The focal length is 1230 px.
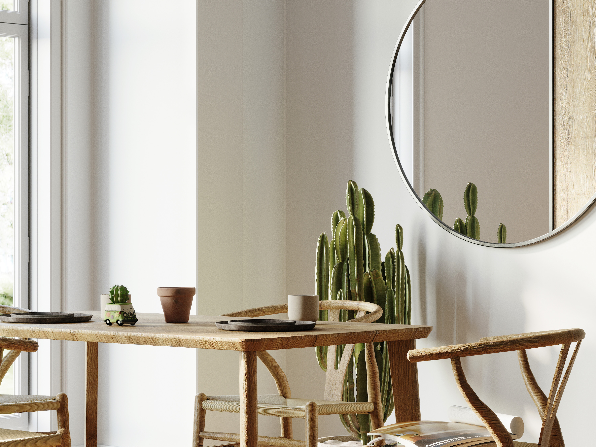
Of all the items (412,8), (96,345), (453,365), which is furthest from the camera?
(412,8)

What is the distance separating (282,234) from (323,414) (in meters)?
1.58

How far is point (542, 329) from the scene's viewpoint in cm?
470

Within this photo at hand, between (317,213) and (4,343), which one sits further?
(317,213)

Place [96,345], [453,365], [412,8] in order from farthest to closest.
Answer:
[412,8] → [96,345] → [453,365]

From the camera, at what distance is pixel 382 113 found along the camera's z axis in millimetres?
5173

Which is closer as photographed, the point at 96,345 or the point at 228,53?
the point at 96,345

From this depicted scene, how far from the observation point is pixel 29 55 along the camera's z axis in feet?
17.6

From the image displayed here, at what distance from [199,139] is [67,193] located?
0.68 meters

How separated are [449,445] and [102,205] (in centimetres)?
283

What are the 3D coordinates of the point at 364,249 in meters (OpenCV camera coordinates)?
(0.26, 0.10, 4.76)

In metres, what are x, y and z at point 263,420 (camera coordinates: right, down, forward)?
(-0.15, 0.85, 5.34)

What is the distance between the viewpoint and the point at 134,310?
12.5 feet

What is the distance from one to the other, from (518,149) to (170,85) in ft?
4.84

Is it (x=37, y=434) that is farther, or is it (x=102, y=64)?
(x=102, y=64)

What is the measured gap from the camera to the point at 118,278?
530 cm

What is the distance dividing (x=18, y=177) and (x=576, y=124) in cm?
237

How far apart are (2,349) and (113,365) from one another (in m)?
2.37

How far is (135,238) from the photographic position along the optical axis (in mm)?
5253

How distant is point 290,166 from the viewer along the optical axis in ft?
18.0

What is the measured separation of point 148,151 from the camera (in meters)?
5.22

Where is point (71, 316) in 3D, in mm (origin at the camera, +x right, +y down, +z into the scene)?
(-669, 274, 3640)

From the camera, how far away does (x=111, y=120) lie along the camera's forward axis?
5.36 m
